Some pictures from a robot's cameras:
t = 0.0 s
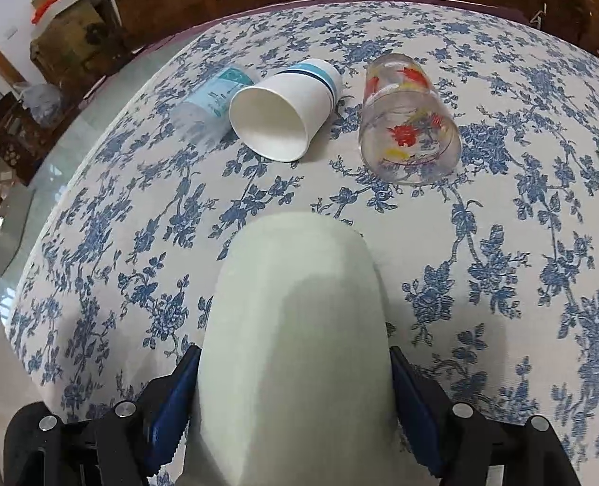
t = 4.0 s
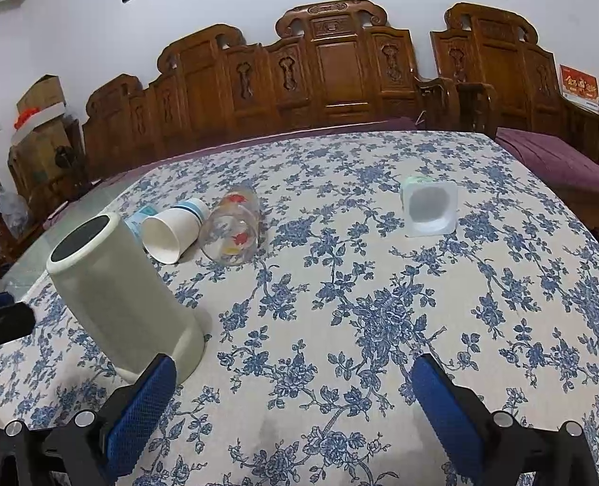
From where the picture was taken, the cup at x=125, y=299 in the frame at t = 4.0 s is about seventeen centimetres away.
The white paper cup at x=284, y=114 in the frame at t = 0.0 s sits twenty centimetres from the camera.
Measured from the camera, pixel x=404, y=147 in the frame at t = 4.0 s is fifty-six centimetres away.
